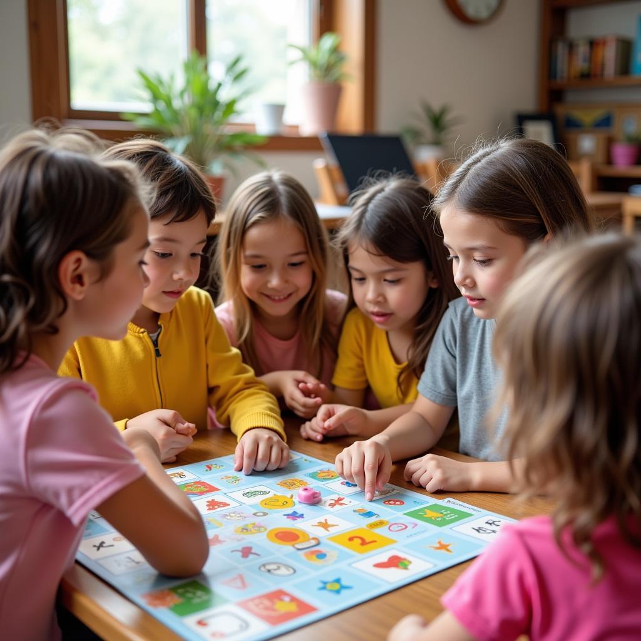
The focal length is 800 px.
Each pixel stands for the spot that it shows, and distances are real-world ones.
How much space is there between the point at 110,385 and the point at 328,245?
1.98 ft

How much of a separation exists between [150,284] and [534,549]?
0.95 meters

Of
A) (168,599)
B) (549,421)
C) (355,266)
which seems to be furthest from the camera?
(355,266)

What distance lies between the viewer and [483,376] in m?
1.44

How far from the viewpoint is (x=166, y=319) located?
5.00ft

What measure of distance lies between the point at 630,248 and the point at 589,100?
15.1 feet

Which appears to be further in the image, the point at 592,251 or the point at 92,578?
the point at 92,578

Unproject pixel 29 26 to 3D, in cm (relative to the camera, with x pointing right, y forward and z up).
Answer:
(-106, 291, 107)

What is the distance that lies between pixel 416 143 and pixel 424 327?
2747 mm

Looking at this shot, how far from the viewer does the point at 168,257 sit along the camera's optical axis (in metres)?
1.45

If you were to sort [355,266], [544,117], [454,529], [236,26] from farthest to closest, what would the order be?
[544,117], [236,26], [355,266], [454,529]

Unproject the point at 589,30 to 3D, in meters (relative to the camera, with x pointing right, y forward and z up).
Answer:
(1.60, 4.75, 1.72)

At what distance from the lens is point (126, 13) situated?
335cm

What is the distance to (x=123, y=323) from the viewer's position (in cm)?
94

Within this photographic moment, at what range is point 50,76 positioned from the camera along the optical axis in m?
3.00

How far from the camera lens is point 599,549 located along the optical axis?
0.63m

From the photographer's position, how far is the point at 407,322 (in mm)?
1715

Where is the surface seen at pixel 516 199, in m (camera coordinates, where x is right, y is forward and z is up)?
(0.32, 1.29, 0.19)

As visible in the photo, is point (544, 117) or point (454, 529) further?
point (544, 117)

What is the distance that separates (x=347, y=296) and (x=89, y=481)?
1.13 meters

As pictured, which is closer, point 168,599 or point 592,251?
point 592,251

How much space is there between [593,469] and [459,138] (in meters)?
4.17

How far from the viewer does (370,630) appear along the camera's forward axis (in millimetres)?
767
